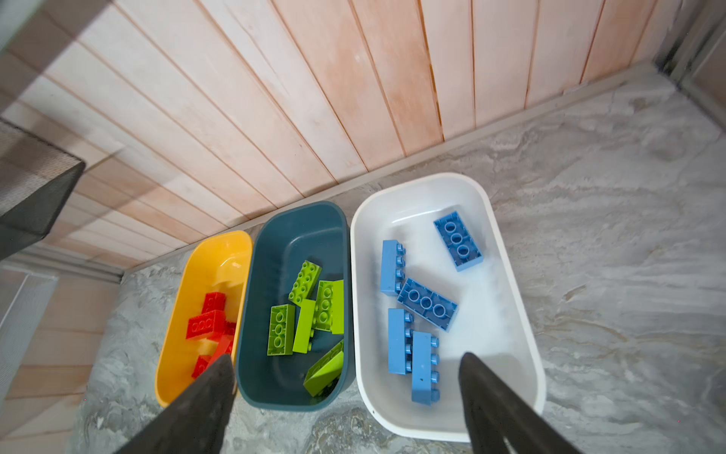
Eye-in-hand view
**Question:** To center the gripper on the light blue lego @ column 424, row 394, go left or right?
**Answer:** right

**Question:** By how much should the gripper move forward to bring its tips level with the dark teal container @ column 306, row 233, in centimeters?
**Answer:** 32.8 cm

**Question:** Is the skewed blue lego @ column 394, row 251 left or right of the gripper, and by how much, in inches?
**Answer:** right: 2.3 in

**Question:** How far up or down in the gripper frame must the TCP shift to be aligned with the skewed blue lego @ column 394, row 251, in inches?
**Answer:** down: 3.6 in

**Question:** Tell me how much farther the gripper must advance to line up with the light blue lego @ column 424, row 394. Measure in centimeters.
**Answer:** 9.7 cm

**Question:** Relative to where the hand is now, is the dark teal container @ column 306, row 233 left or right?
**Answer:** left

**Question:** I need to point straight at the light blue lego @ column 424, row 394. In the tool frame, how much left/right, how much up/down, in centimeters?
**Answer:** right: 7.7 cm; down: 17.4 cm

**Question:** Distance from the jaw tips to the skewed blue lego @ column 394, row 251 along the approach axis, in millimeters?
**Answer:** 221 mm

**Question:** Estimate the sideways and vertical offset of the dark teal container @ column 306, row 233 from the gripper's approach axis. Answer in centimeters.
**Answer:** left: 7.7 cm; down: 12.6 cm

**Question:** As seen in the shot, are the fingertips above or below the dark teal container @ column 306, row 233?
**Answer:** below

